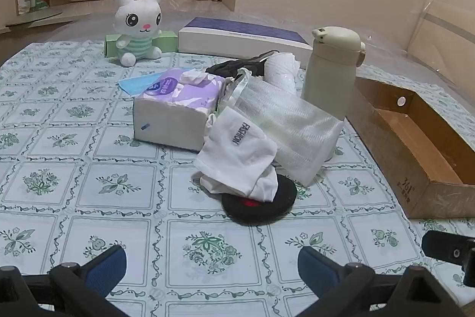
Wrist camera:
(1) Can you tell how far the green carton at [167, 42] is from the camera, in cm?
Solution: 67.4 cm.
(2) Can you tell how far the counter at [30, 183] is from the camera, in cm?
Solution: 29.3 cm.
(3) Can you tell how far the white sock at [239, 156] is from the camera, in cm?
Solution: 30.7 cm.
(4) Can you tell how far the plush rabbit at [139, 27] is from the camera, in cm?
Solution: 54.9 cm.
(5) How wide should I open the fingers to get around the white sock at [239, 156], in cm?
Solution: 9.0 cm.
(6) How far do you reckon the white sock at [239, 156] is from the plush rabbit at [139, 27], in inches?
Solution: 17.4 in.
